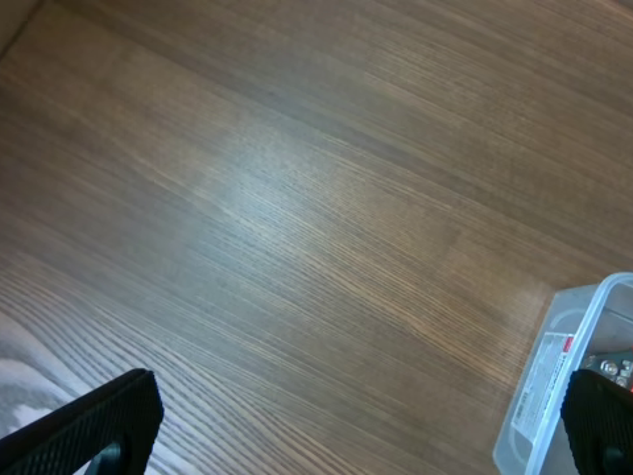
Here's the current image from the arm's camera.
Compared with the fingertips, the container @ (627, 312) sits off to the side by 22.9 cm to the right.
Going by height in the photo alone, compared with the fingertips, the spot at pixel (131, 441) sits lower.
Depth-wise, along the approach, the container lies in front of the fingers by 23.6 cm.
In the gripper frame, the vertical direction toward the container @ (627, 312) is down.
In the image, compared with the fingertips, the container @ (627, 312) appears higher.
